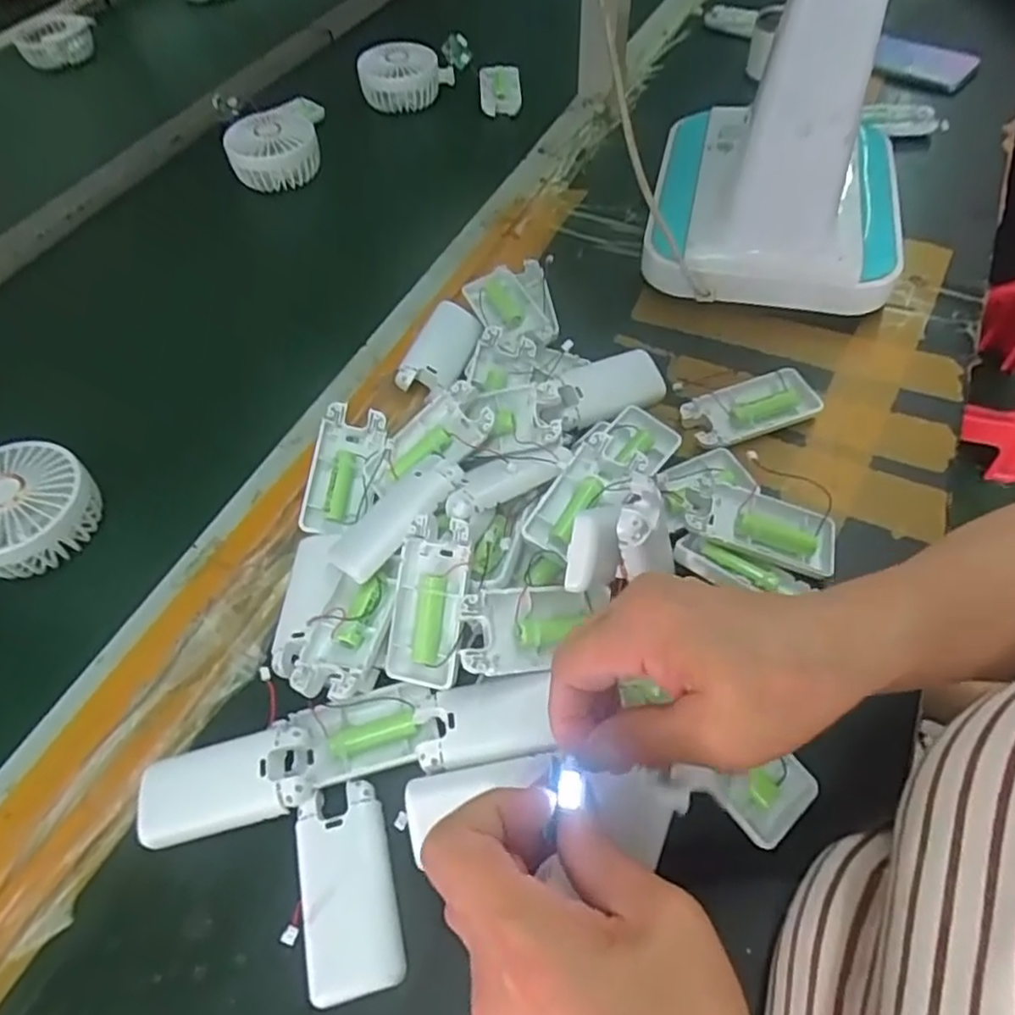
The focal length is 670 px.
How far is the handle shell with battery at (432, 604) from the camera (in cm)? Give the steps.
Edge pixels: (440, 539), (419, 685)
Physical size ≈ 8.3 cm
Size in the image = √((440 − 419)² + (685 − 539)²) = 148 px
Distance = focal length × physical size ÷ size in the image = 670 × 8.3 ÷ 148 = 37.6 cm
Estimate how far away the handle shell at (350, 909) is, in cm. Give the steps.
Edge pixels: (318, 792), (350, 1001)
Physical size ≈ 10.4 cm
Size in the image = √((350 − 318)² + (1001 − 792)²) = 211 px
Distance = focal length × physical size ÷ size in the image = 670 × 10.4 ÷ 211 = 33.0 cm
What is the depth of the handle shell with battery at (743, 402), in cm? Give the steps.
Edge pixels: (684, 426), (809, 385)
Physical size ≈ 9.4 cm
Size in the image = √((809 − 684)² + (426 − 385)²) = 132 px
Distance = focal length × physical size ÷ size in the image = 670 × 9.4 ÷ 132 = 47.7 cm
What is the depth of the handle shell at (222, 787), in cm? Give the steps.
Edge pixels: (138, 796), (284, 756)
Physical size ≈ 8.0 cm
Size in the image = √((284 − 138)² + (796 − 756)²) = 151 px
Distance = focal length × physical size ÷ size in the image = 670 × 8.0 ÷ 151 = 35.5 cm
